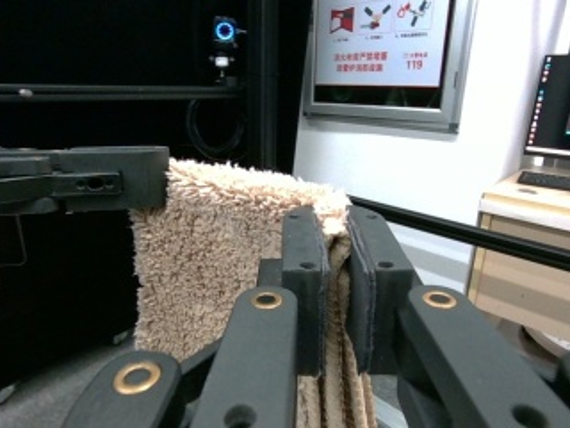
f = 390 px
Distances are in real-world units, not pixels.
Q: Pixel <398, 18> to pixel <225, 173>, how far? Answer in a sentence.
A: The straight-line distance between pixel <398, 18> and pixel <225, 173> is 1.26m.
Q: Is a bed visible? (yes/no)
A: no
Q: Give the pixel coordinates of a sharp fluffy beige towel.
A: <214, 241>
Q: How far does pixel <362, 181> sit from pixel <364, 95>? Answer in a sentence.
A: Pixel <364, 95> and pixel <362, 181> sit about 0.31m from each other.
